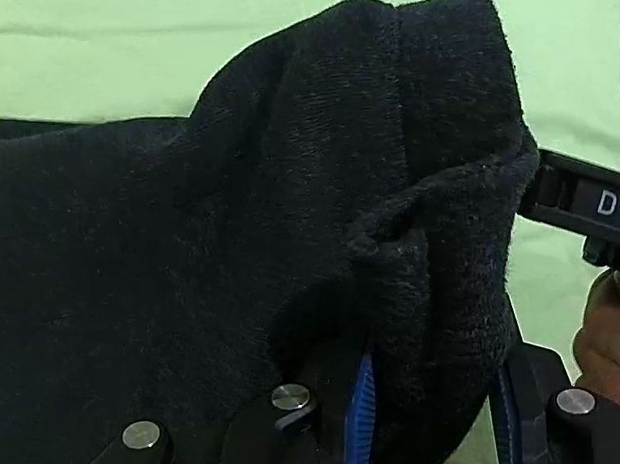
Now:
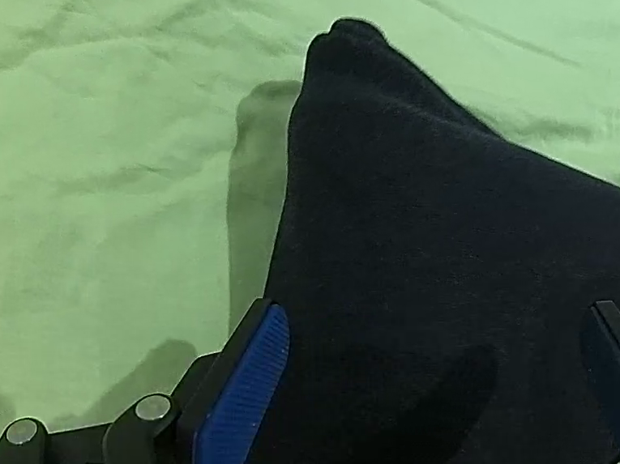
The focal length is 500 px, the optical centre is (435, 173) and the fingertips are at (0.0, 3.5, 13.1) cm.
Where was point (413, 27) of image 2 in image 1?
[32, 66]
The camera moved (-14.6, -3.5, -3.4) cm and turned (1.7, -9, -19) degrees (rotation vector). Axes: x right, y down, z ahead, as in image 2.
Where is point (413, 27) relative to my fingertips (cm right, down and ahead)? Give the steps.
Same point in image 1: (32, 66)
Lens distortion: too large to triangulate
Depth ≈ 27.5 cm
Right of the camera ≈ -1.2 cm
Down from the camera ≈ -8.3 cm
Offset = (right, down, depth) - fingertips = (-1.2, -8.3, 27.5) - (0.0, 3.5, 13.1) = (-1.2, -11.8, 14.4) cm
If I closed now, would that point be between the fingertips? no
